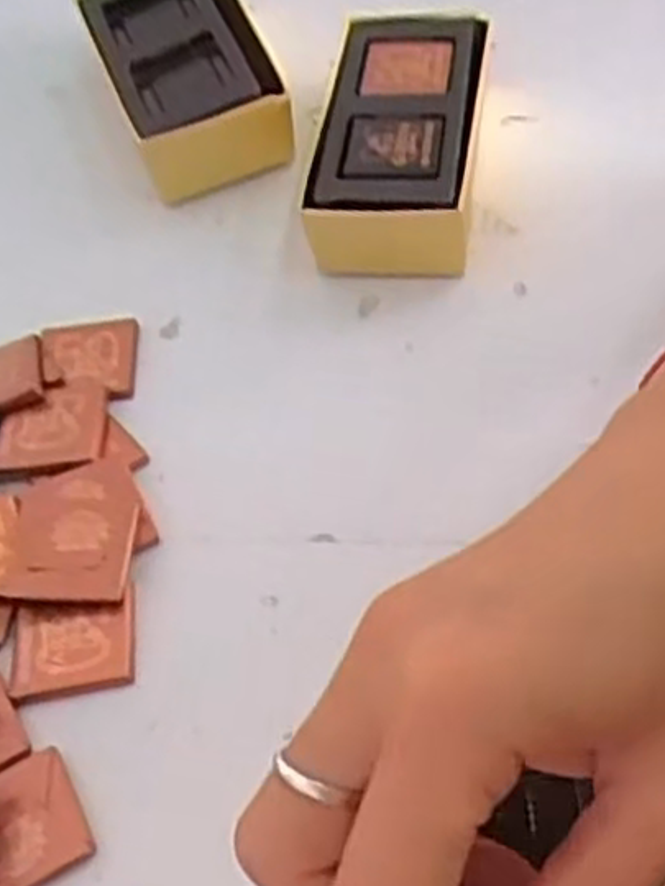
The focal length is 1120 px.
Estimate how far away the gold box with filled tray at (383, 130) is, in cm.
41.6
